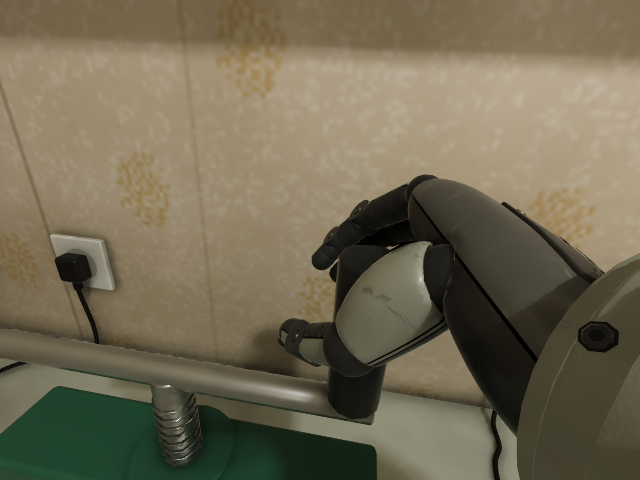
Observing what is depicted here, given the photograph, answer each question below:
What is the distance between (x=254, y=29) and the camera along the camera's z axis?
30.8 centimetres

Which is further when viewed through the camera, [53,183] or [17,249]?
[17,249]

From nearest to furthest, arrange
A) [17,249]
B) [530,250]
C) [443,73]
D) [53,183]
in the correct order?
[530,250]
[443,73]
[53,183]
[17,249]

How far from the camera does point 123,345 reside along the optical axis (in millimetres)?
522

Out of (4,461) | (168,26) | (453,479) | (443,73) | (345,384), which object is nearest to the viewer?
(345,384)

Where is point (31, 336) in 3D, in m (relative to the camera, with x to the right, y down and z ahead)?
(-0.149, 0.050, 0.156)

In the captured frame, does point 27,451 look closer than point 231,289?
Yes

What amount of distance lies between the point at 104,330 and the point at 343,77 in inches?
21.54

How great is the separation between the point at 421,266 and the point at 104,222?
0.486 meters

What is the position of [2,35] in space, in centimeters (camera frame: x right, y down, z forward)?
(-36.8, -23.7, 34.9)

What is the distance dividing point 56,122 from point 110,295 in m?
0.258

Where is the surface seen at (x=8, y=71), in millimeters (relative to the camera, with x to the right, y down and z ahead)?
(-377, -204, 364)

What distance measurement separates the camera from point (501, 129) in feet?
1.011

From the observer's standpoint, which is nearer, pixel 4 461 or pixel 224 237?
pixel 4 461

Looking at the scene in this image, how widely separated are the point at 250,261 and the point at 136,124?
0.715ft

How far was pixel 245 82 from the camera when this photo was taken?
0.328 m

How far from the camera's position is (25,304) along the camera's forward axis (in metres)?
0.520

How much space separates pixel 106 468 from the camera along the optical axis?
0.161 meters

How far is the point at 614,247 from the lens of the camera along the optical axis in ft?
1.101

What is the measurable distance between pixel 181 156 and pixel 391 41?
0.269 metres

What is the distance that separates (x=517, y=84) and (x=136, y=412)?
1.362 ft

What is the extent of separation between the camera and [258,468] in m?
0.165

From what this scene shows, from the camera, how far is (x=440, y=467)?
368mm
